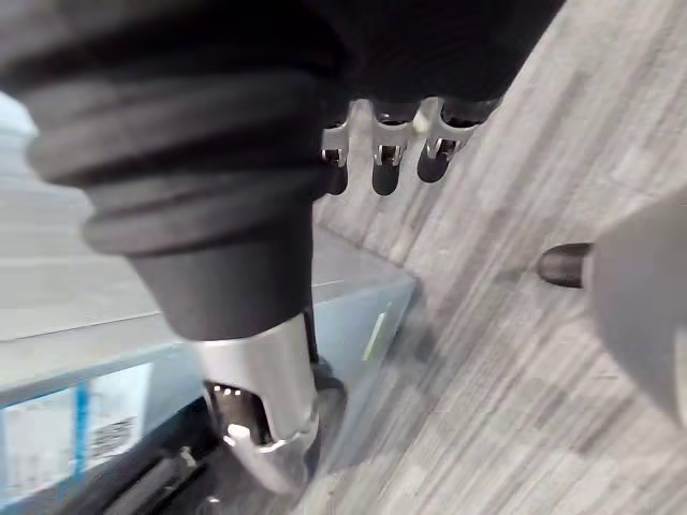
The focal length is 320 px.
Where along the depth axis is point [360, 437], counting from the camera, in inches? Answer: around 28.7 inches
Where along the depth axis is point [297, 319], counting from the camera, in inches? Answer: around 2.9 inches
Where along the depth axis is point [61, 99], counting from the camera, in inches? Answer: around 1.7 inches
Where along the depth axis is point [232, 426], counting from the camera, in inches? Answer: around 3.1 inches
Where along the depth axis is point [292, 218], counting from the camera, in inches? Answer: around 2.4 inches
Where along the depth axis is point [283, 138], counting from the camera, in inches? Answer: around 2.1 inches
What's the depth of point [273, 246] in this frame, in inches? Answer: around 2.4 inches
